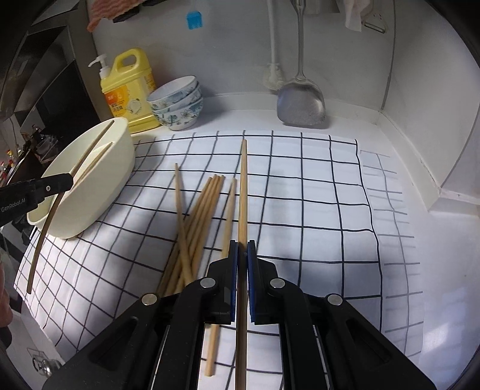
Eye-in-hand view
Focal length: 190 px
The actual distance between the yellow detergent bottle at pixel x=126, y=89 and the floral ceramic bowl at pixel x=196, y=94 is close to 177 millimeters.
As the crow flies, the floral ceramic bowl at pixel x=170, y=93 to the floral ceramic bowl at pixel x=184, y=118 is 82 millimeters.
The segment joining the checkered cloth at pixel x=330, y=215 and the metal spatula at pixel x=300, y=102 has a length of 215 millimeters.
